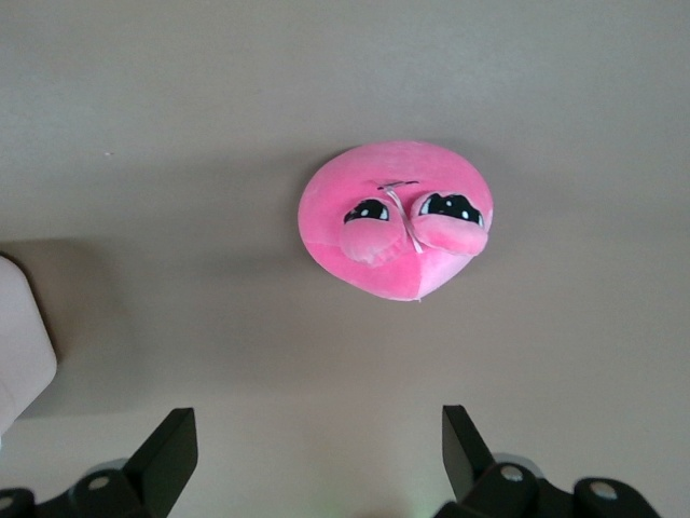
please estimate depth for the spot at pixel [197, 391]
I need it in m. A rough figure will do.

Roughly 0.57 m from the viewpoint.

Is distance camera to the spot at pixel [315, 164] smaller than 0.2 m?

No.

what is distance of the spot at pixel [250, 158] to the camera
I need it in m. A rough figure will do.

Roughly 0.46 m from the viewpoint.

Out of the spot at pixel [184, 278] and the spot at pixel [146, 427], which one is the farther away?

That would be the spot at pixel [146, 427].

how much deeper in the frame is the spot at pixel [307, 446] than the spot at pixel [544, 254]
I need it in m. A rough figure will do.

Roughly 0.11 m farther from the camera.

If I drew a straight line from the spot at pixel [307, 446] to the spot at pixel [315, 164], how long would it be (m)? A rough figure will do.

~0.39 m

